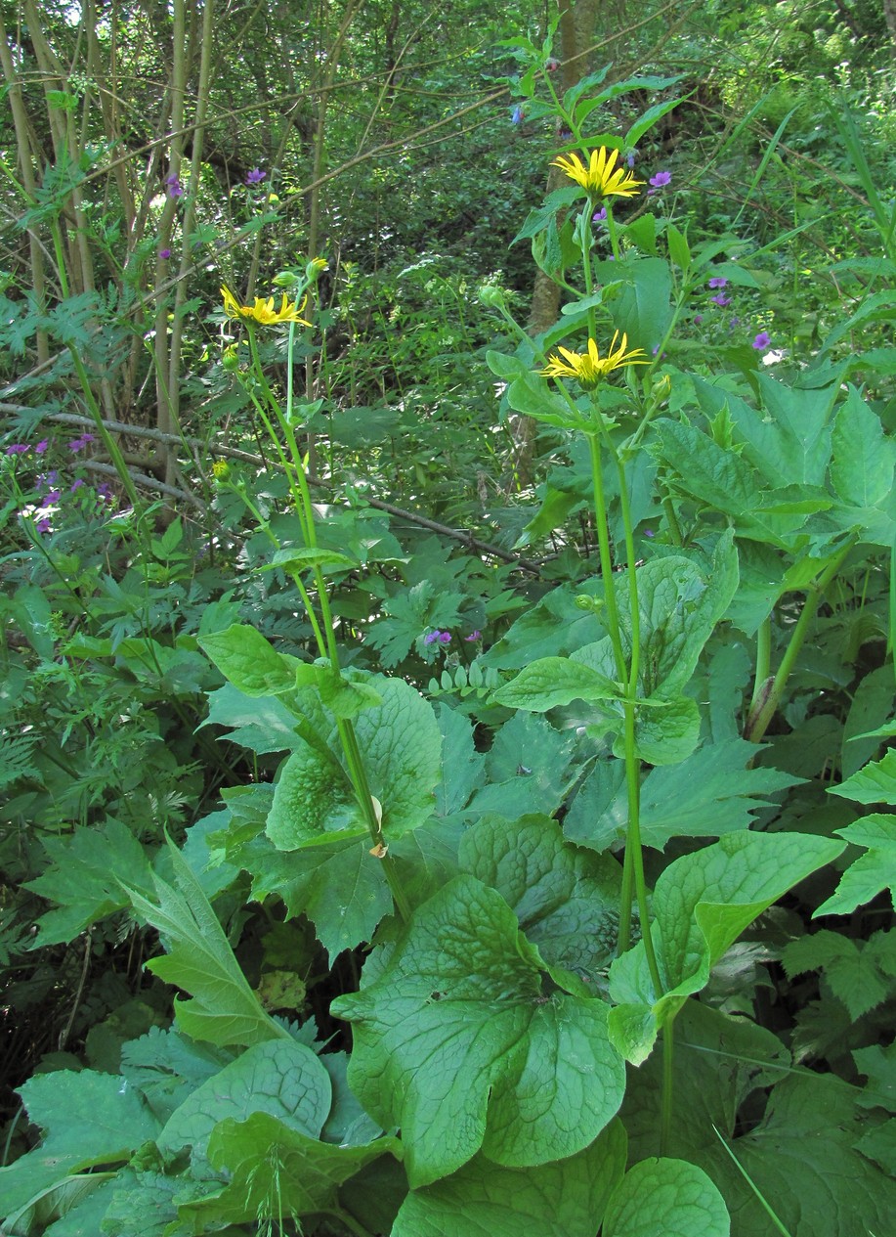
the basal leaf rosette near (480, 1044) ↔ the yellow daisy-like flower near (592, 363) distance: 437 mm.
the basal leaf rosette near (480, 1044) distance from viewpoint: 848 mm.
nearest pick (the yellow daisy-like flower near (592, 363), the spot at (228, 987)): The yellow daisy-like flower near (592, 363).
